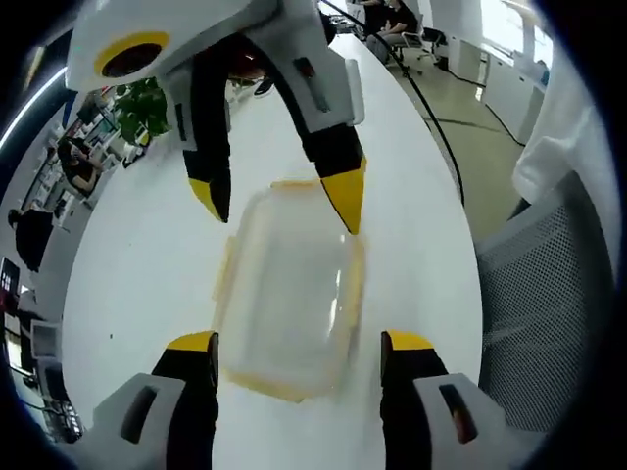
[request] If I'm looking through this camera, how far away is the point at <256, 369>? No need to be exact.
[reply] Roughly 19 cm from the viewpoint.
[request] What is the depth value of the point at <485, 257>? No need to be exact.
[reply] Close to 18 cm.
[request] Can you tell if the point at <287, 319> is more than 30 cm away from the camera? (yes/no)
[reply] No.
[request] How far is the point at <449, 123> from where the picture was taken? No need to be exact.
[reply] Looks like 137 cm.
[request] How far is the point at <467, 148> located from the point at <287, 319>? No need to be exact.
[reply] It comes to 185 cm.
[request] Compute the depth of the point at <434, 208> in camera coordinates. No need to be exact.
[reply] Roughly 22 cm.
